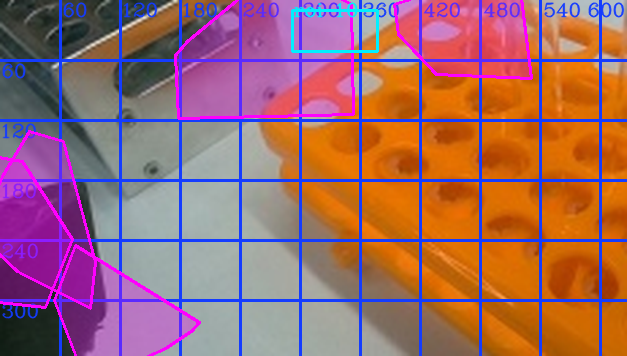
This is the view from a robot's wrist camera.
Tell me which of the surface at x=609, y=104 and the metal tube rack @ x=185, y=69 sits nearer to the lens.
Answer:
I'd say the surface at x=609, y=104.
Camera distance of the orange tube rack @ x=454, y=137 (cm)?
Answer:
The depth is 20.6cm.
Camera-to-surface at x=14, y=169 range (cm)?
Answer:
Maybe 31.2cm.
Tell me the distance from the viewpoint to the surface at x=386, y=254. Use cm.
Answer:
Around 19.7cm.
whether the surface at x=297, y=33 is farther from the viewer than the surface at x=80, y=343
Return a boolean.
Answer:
True
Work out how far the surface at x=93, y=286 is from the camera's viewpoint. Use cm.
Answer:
8.6cm.
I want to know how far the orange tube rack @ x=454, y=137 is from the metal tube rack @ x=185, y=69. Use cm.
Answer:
About 12.7cm apart.
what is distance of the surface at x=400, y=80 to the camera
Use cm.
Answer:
Looks like 22.4cm.
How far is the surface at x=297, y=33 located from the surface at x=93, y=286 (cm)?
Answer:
About 28.6cm apart.
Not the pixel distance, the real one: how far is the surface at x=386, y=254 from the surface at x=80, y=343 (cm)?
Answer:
Looks like 12.8cm.
